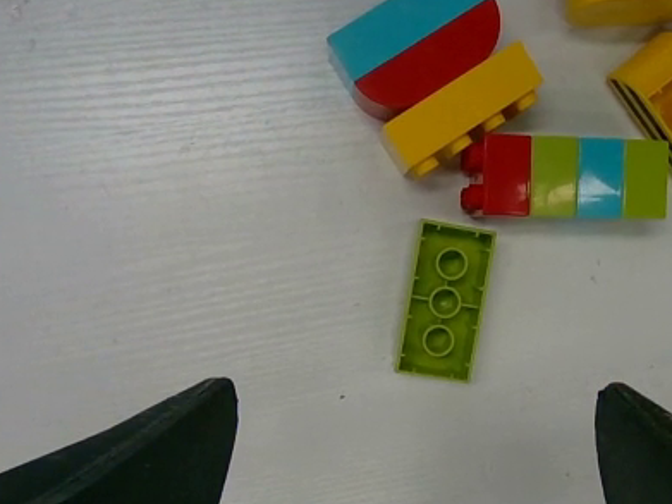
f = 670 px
Toward the red-green-cyan striped brick seen at column 571, row 176, does the flat green brick seen at column 445, row 300 need to move up or down in the image?
=> Up
How should the red-green-cyan striped brick seen at column 571, row 176 be displaced, using the camera's left/right, up/down and forward/back directions, so that it sits where the yellow brick seen at column 459, row 110 is? I need it in m.
=> 0.044 metres left, then 0.023 metres up, then 0.008 metres back
What horizontal direction, left or right, takes the red-green-cyan striped brick seen at column 571, row 176 to the flat green brick seen at column 445, row 300 in this picture?
=> Left
Would a 0.009 metres gap between the fingers be wide enough for the yellow brick seen at column 459, row 110?
=> Nope
